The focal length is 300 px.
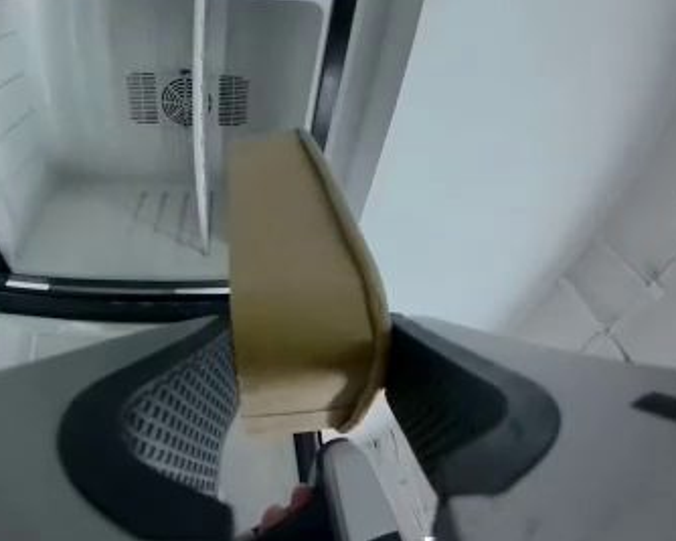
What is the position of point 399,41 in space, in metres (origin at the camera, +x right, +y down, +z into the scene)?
(0.144, -0.463, 0.513)

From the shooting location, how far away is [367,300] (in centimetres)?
10.9

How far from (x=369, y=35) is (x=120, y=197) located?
2.109 feet

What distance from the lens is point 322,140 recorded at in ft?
1.007

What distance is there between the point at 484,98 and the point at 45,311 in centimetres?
92.4

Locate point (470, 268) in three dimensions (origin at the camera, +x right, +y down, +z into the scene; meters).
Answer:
(0.546, 0.009, 1.261)

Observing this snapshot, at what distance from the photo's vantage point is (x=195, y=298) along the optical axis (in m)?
0.399

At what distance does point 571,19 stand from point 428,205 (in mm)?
641

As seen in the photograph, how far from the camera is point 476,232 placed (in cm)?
106.2

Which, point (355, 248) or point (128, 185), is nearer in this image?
point (355, 248)

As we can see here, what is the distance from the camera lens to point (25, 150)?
30.8cm

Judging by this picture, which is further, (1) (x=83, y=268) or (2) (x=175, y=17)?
(1) (x=83, y=268)

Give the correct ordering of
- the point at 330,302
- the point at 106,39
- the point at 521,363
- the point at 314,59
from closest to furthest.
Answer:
the point at 521,363 → the point at 330,302 → the point at 314,59 → the point at 106,39

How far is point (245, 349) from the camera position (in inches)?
4.04

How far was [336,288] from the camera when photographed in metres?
0.110

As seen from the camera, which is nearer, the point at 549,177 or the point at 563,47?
the point at 563,47

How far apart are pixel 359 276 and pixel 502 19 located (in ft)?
2.379

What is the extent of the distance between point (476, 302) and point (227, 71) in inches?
61.23

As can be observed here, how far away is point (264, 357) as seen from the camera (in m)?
0.103

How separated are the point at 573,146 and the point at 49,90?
1426 mm

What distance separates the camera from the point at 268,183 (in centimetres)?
12.6

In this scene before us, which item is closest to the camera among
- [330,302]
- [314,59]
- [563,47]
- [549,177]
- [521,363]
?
[521,363]

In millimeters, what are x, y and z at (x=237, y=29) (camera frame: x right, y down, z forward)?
(-143, -342, 332)
